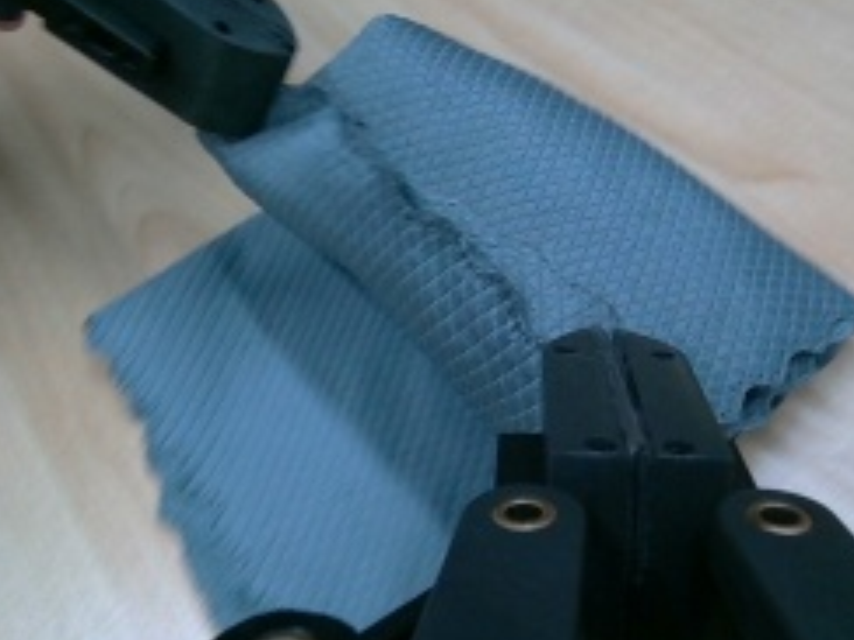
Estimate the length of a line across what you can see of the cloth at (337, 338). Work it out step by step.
True span ~ 12.2 cm
Opposite edges: (149, 436), (672, 167)
Span in pixels = sqrt((672 - 149)**2 + (436 - 167)**2) = 588 px
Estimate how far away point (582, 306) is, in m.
0.125
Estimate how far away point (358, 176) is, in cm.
13.2
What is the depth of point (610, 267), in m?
0.135
